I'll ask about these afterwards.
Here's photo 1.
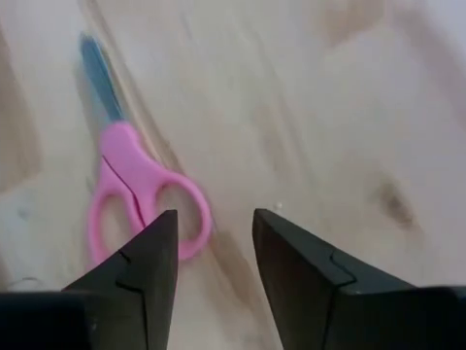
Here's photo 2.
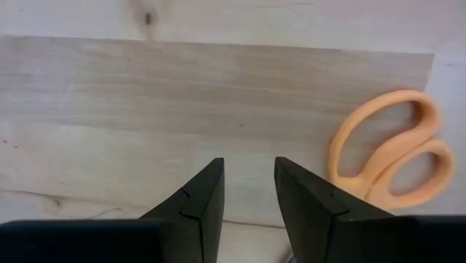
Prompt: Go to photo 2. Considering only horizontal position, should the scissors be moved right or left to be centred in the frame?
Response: Left.

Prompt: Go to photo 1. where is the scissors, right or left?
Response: Left.

